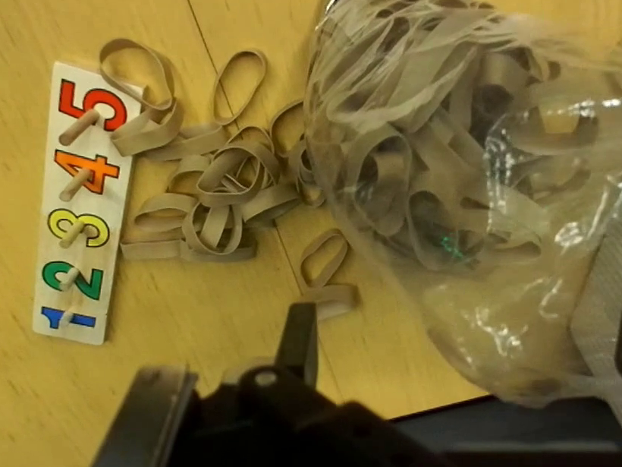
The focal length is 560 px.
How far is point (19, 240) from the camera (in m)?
0.41
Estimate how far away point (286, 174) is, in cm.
39.4
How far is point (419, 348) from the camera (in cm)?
49.0
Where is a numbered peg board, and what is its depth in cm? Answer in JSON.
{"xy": [70, 310], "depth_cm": 42.9}
